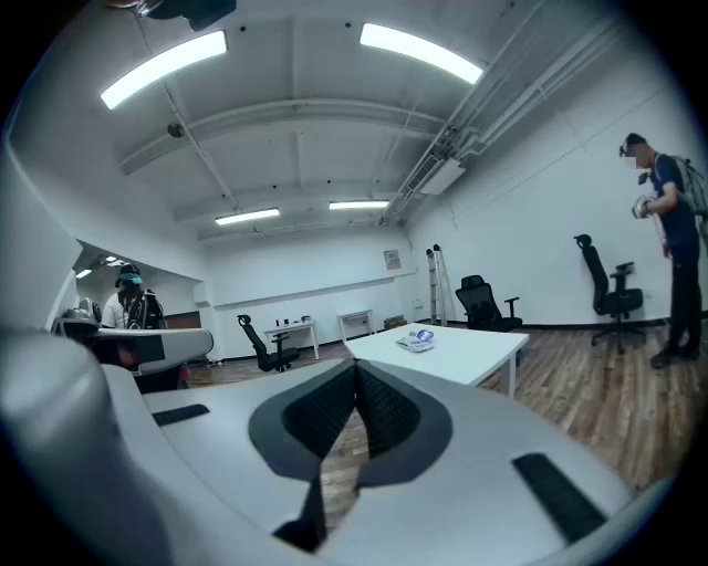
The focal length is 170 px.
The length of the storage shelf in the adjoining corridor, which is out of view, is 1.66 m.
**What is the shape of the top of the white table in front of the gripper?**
The tabletop is rectangular.

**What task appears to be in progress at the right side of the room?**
Operating or testing worn equipment

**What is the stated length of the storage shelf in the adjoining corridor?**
1.66 m

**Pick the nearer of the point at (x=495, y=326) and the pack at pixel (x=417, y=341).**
The pack at pixel (x=417, y=341).

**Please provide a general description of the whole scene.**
The photo shows a white-walled room with a wood-patterned floor, bright ceiling lights and exposed pipes overhead. White tables and black office chairs are placed around the room, and a ladder leans against the far wall. A person wearing headgear and a backpack stands on the right, another person wearing headgear is on the left, and a gripper fills the foreground.

